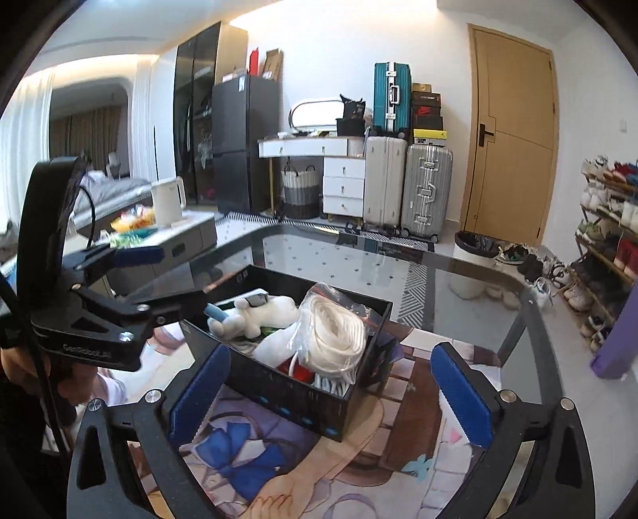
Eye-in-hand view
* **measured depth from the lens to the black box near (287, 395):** 16.5 cm.
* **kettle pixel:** (168, 200)
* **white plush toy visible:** Yep.
